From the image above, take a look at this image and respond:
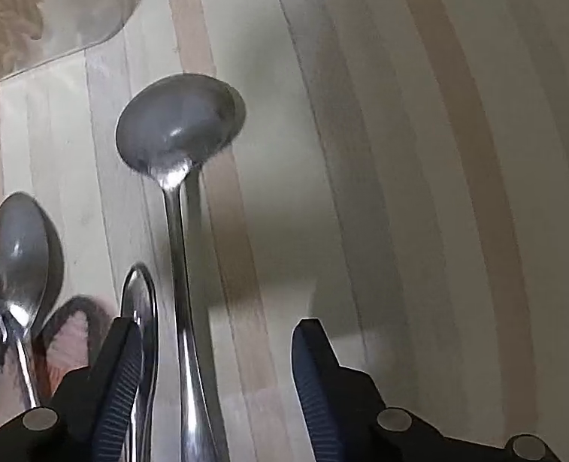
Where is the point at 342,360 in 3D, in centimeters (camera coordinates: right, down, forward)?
(1.9, 4.0, 14.1)

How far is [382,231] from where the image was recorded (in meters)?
0.142

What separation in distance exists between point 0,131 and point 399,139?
15.3 centimetres

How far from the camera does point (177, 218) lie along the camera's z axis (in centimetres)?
14.9

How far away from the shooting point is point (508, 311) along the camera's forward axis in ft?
0.446

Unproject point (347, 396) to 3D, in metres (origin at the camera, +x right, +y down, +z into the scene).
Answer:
(0.014, 0.034, 0.091)

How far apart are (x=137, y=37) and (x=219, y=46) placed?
0.033m

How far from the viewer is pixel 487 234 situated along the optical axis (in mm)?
138

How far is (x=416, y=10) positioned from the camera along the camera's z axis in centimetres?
14.6

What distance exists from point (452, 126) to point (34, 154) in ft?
0.496

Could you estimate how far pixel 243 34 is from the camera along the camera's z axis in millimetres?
152

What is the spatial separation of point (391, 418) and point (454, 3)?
0.452 feet

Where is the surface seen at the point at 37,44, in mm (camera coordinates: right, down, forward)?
(-90, -70, 144)

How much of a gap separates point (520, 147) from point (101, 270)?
14.9cm

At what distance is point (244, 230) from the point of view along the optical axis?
0.147m

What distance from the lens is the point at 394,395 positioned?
0.453 feet

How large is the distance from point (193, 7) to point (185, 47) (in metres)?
0.017

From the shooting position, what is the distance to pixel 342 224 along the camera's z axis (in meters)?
0.144
